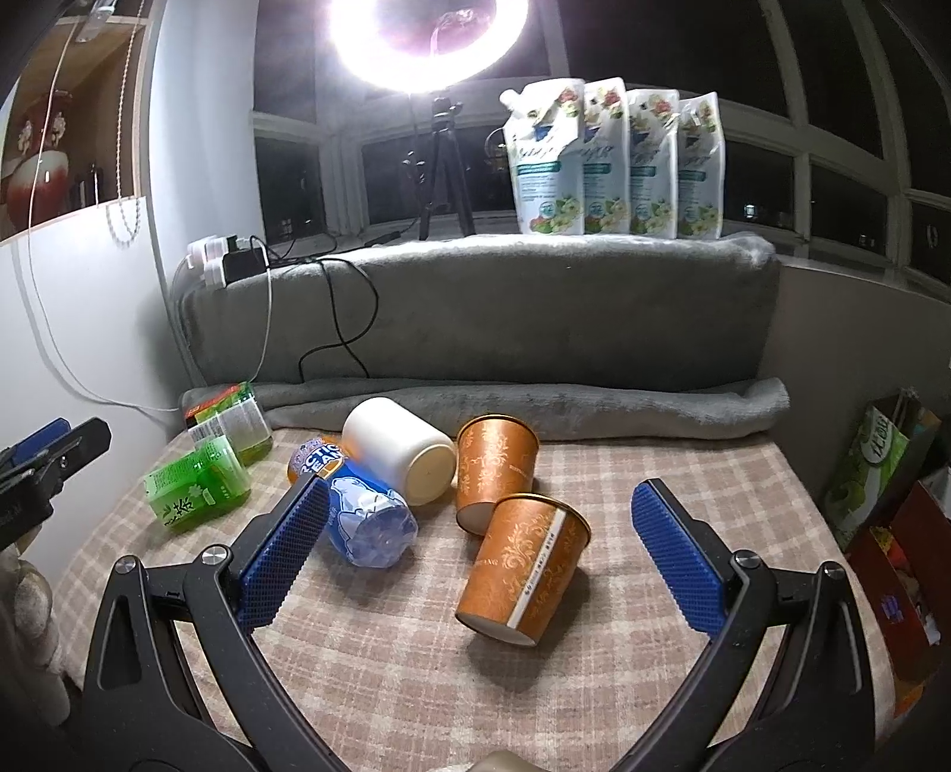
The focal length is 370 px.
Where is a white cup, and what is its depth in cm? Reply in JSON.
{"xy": [408, 454], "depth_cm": 28.2}
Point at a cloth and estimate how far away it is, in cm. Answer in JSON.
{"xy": [334, 636], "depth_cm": 19.2}
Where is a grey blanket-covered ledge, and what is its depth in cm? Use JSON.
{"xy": [579, 336], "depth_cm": 37.8}
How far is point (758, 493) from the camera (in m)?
0.257
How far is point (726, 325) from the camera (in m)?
0.342
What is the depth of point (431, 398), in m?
0.394
